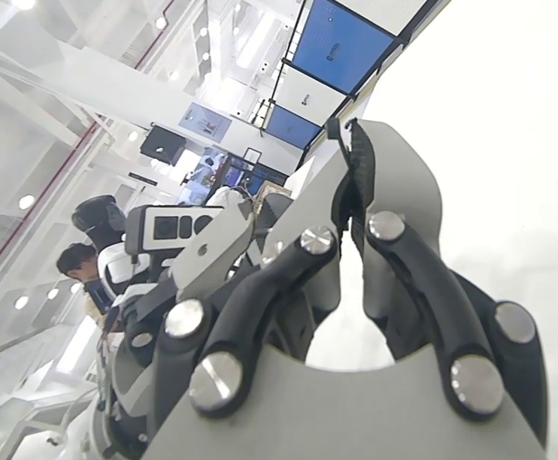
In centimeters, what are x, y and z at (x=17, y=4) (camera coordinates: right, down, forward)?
(-323.6, -286.8, 451.3)

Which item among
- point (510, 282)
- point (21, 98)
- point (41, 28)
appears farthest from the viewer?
point (21, 98)

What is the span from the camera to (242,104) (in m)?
6.294

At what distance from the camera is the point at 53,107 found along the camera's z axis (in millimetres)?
5918

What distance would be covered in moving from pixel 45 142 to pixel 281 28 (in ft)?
14.411

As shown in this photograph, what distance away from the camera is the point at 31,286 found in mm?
7095

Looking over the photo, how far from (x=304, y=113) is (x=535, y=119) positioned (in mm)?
5343

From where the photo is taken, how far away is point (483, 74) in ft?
0.896

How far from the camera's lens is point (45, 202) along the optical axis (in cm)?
642.2

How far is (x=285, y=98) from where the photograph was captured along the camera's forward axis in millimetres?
5005

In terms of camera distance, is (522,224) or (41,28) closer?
(522,224)

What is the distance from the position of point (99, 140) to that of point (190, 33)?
8.197ft

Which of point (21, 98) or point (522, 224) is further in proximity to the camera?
point (21, 98)

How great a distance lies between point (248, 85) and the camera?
20.329 feet

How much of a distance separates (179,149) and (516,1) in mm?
6576

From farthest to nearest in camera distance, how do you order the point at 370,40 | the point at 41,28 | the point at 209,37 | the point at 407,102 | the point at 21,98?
the point at 209,37 > the point at 21,98 > the point at 41,28 > the point at 370,40 > the point at 407,102

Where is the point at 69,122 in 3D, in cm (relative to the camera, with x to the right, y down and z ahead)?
(-342.5, -189.1, 630.9)

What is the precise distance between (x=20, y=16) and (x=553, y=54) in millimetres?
5869

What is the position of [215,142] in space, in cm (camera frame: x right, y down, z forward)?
(-102.9, -155.0, 603.9)

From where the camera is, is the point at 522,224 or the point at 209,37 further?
the point at 209,37

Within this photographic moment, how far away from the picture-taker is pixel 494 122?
0.776ft

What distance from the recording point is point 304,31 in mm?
3410

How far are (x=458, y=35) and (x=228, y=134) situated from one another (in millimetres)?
5981
